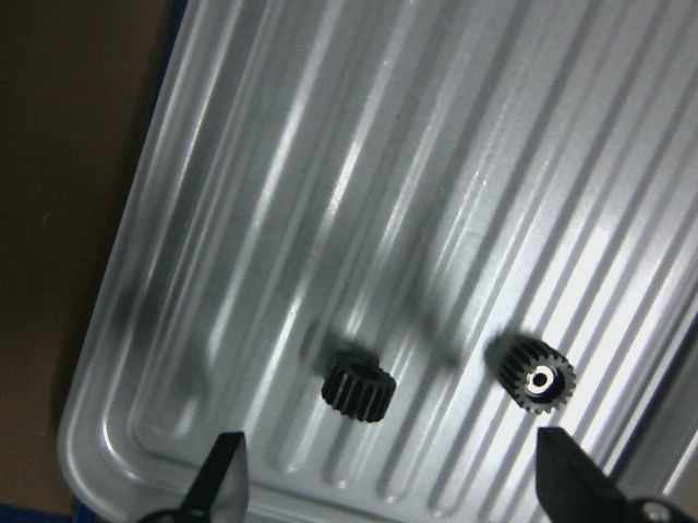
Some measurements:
Question: How far to the side of the end effector does the tray @ (327,165) lie in millimetres? No need to be exact.
Answer: 19 mm to the left.

Question: Compute the depth of the gears @ (360,392) in camera coordinates. [millimetres] No need to be exact.
Answer: 149 mm.

Question: In the wrist image, what vertical offset does the tray @ (327,165) have from the end effector's pointing axis in millimetres? No need to be exact.
Answer: 87 mm up.

Question: The gears @ (360,392) is the target. How far do I shift sideways and vertically to align in millimetres? No need to be exact.
Answer: 9 mm to the left, 20 mm up.

